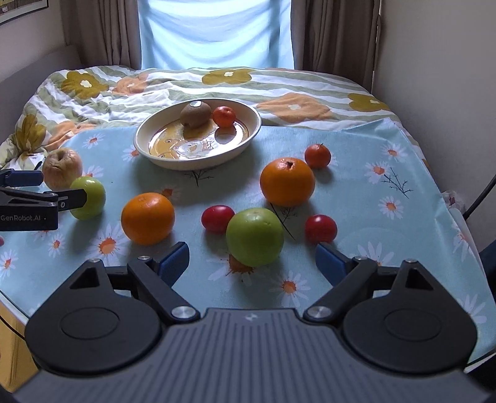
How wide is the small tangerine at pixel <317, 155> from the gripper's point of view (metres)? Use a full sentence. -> The true width of the small tangerine at pixel <317, 155> is 0.037 m.
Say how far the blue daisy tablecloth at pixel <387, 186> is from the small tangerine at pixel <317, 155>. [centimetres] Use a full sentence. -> The blue daisy tablecloth at pixel <387, 186> and the small tangerine at pixel <317, 155> sit about 11.4 cm from each other.
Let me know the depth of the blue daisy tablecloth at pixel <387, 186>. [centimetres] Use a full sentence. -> The blue daisy tablecloth at pixel <387, 186> lies at roughly 28.8 cm from the camera.
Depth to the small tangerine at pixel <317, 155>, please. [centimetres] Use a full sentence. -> Seen from the camera, the small tangerine at pixel <317, 155> lies at a depth of 30.0 cm.
